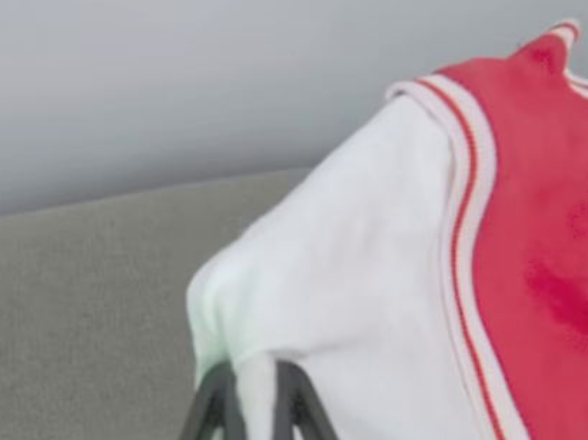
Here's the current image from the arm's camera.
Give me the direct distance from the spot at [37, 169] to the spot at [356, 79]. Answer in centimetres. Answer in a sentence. As the crow flies, the spot at [37, 169] to the spot at [356, 79] is 23.1 centimetres.
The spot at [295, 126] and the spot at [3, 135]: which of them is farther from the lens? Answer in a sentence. Of the pair the spot at [295, 126] and the spot at [3, 135], the one farther out is the spot at [295, 126].
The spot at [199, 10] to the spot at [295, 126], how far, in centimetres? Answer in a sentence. As the crow flies, the spot at [199, 10] to the spot at [295, 126] is 13.7 centimetres.
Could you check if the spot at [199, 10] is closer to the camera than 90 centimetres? Yes
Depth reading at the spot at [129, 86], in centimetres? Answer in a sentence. The distance between the lens and the spot at [129, 86] is 44.8 centimetres.
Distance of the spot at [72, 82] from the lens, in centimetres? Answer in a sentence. Seen from the camera, the spot at [72, 82] lies at a depth of 43.1 centimetres.
